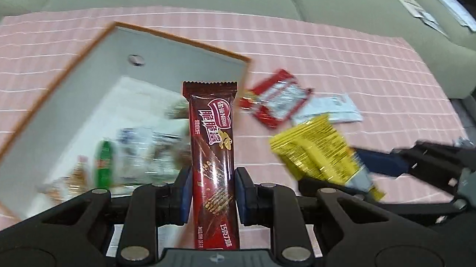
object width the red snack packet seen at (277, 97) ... 0.08 meters
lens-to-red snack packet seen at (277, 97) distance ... 0.43 meters
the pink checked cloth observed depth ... 0.49 meters
